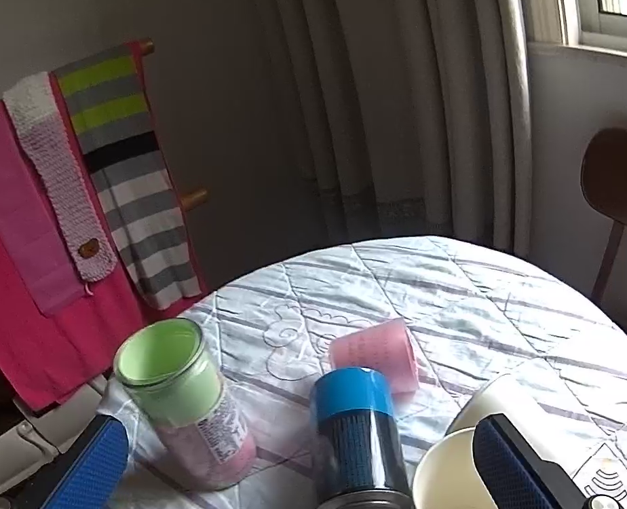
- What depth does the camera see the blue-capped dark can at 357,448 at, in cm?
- about 23.8 cm
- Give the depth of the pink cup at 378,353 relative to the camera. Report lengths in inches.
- about 12.5 in
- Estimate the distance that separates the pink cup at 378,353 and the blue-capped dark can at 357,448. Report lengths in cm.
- about 9.3 cm
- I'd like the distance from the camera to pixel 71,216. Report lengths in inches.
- about 35.7 in
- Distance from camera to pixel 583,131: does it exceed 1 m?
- no
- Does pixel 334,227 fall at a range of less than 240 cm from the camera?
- yes
